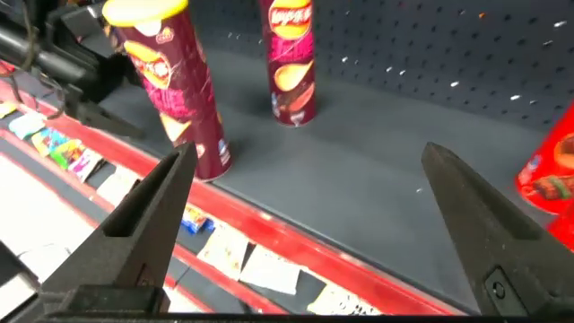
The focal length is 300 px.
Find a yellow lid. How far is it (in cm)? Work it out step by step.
Location: (126, 13)
Endpoints: (103, 13), (178, 13)
Apparent size = 178 - 103 = 75 px
Real size ≈ 6.0 cm
Distance from the camera = focal length × real size / apparent size = 300 × 6.0 / 75 = 24.0 cm
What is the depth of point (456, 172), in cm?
10.2
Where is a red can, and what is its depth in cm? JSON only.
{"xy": [285, 13], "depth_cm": 31.1}
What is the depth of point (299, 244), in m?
0.321
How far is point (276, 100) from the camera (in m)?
0.408
